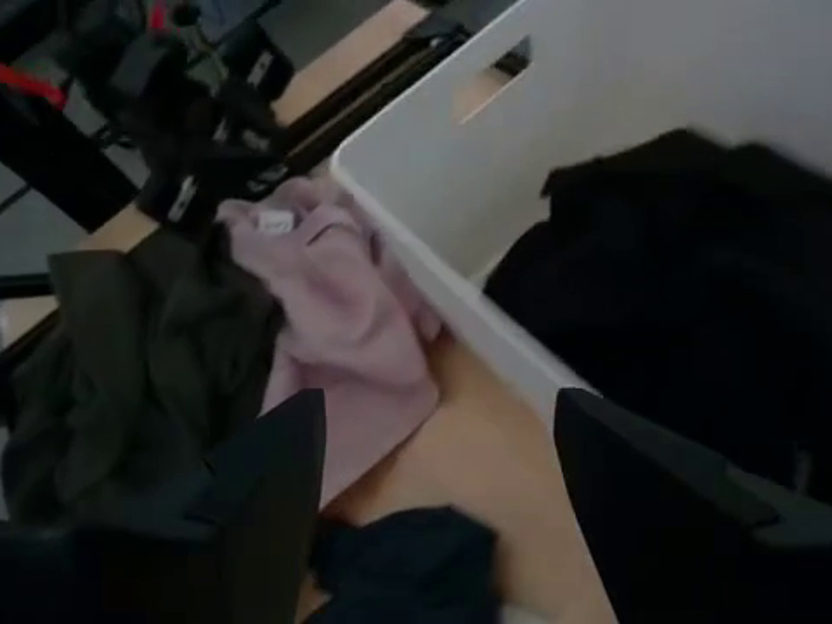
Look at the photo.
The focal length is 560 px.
[request] Question for the scene: gripper goes 9 centimetres ahead in its facing direction — is the black garment @ (702, 283) still beyond it?
[reply] yes
[request] Along the direction of approach, how far does the pink garment @ (359, 318) lie ahead of the tips in centimetres? Round it. Don't use digits.
[reply] thirty-seven centimetres
[request] My fingers vs the cloth @ (141, 382): how far apart, left to right in centimetres? Round it. Don't use digits.
[reply] left: twenty-three centimetres
